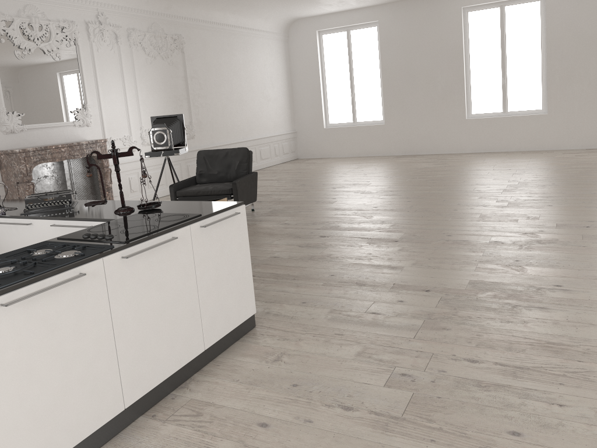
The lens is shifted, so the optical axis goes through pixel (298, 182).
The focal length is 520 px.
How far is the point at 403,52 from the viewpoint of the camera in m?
12.9

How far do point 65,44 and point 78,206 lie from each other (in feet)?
16.8

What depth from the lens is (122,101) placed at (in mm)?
9003

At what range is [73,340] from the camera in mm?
2254

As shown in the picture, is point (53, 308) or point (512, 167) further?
point (512, 167)

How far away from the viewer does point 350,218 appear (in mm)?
6646

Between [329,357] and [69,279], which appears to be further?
[329,357]

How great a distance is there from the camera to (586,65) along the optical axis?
11165mm

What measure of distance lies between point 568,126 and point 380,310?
32.1 ft

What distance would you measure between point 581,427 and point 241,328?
200 centimetres

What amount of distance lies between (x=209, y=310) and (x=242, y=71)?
986 centimetres

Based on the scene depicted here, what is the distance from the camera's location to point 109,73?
8.75m

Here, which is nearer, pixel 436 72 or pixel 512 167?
pixel 512 167

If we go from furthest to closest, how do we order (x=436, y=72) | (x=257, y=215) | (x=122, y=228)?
1. (x=436, y=72)
2. (x=257, y=215)
3. (x=122, y=228)

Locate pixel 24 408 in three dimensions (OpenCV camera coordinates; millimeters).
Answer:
(-1091, 895, 2049)

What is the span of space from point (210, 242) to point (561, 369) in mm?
2055

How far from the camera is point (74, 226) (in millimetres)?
3373

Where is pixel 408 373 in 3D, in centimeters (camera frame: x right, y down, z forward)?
(60, 104, 280)

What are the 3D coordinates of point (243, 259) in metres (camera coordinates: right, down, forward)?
(-0.36, 0.51, 3.44)

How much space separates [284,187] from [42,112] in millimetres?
4244

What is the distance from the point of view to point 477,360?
9.44ft

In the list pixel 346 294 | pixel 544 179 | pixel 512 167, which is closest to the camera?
pixel 346 294

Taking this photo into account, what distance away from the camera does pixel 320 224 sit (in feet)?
21.1
